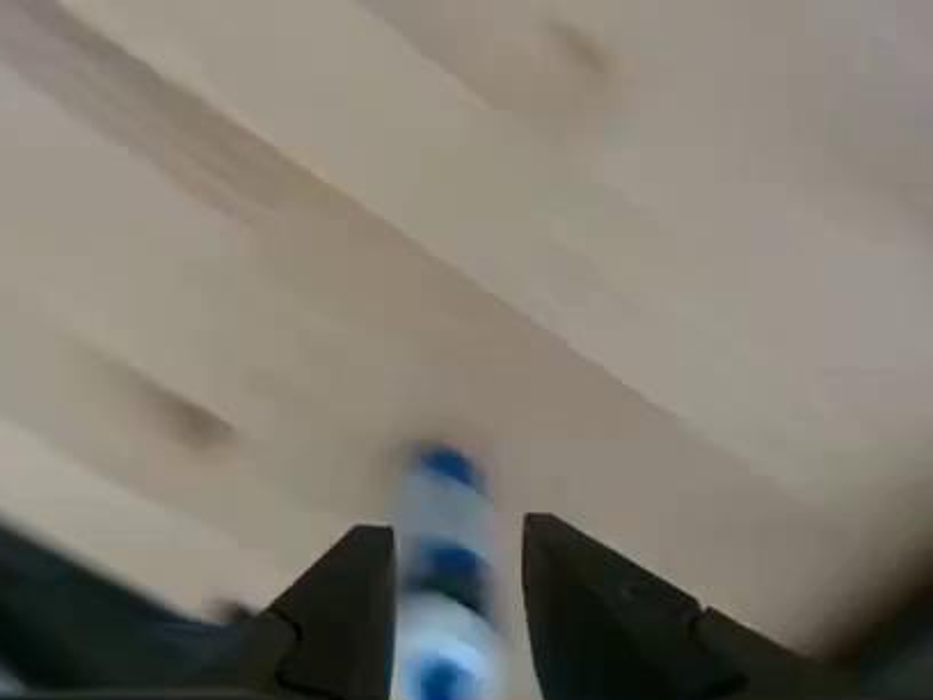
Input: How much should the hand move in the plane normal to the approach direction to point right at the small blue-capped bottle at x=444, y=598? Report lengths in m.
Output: 0.005 metres right, 0.062 metres down
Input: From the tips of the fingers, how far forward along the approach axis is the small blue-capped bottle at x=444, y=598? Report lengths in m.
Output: Approximately 0.076 metres
